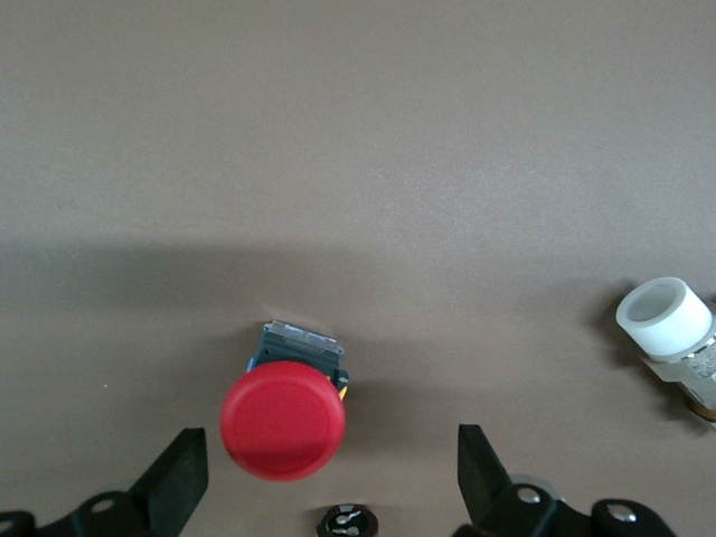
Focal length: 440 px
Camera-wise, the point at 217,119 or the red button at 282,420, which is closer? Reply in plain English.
The red button at 282,420 is in front.
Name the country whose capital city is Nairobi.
Kenya
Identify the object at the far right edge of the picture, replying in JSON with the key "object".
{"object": "fitting with a hollow white cylindrical end"}
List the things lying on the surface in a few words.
Red push button, white-ended fitting, small round black part
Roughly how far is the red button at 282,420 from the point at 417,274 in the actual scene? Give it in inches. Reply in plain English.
It's about 4.1 inches.
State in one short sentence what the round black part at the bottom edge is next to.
The round black part is next to the gripper's right finger.
